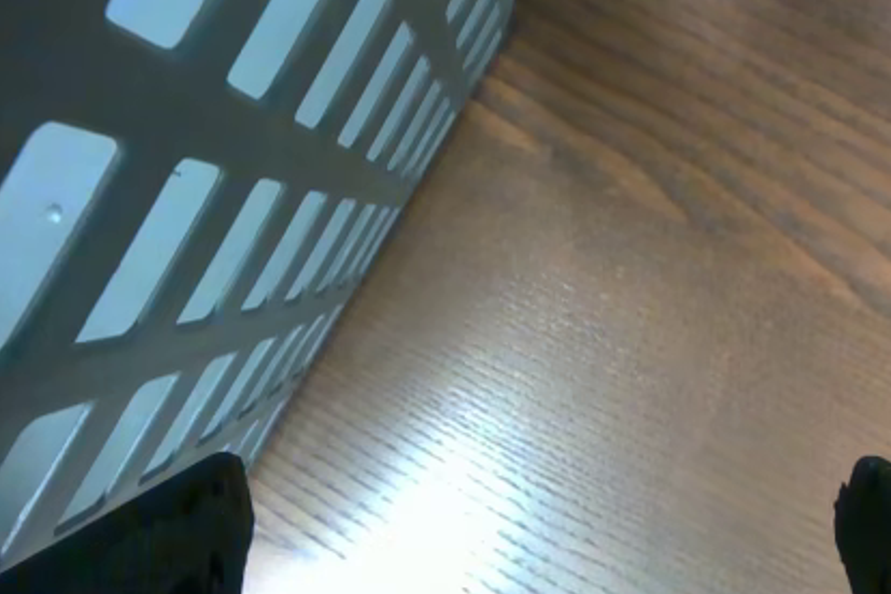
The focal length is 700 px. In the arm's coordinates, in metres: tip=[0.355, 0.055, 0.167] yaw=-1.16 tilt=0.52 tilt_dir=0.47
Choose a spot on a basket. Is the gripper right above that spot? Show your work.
Basket: at (168, 140)
Spot straight below the gripper: (546, 366)
Gap right in the image ≈ -0.046 m
Gap up in the image ≈ 0.046 m
Image right, in the arm's axes = (cos(yaw), sin(yaw)) = (cos(-1.16), sin(-1.16)) = (0.399, -0.917)
Image up, in the arm's axes = (-sin(yaw), cos(yaw)) = (0.917, 0.399)
Move = gap right × image right + gap up × image up = -0.046 × (0.399, -0.917) + 0.046 × (0.917, 0.399) = (0.024, 0.061) m
New position = tip + move = (0.355, 0.055) + (0.024, 0.061) = (0.379, 0.116) m
Distance to move = √(0.024² + 0.061²) = 0.066 m
Lined up (within 0.02 m)? 0.066 ≥ 0.02, so no
